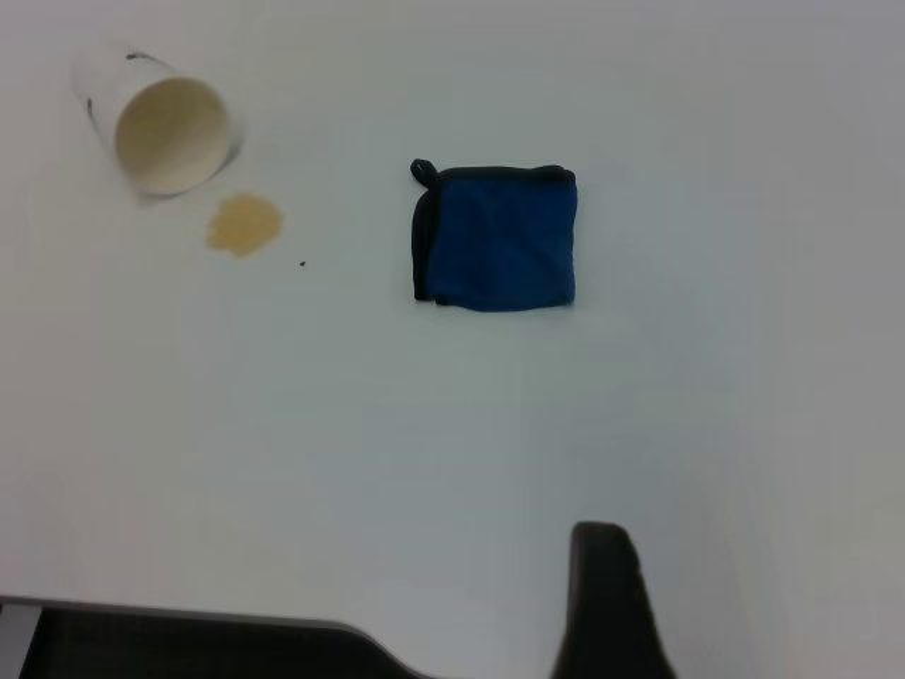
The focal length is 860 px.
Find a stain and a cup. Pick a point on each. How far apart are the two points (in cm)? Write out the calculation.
Stain: at (243, 224), depth ≈ 60.9 cm
Cup: at (161, 128), depth ≈ 61.4 cm
Offset across the image ≈ 9.0 cm
Depth offset = 61.4 − 60.9 = 0.5 cm
Distance = √(offset across the image² + depth offset²) = √(9.0² + 0.5²) = 9.0 cm
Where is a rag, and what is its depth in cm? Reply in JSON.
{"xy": [499, 235], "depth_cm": 57.8}
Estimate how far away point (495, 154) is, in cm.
63.2
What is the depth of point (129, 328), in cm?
56.8
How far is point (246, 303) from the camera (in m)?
0.574
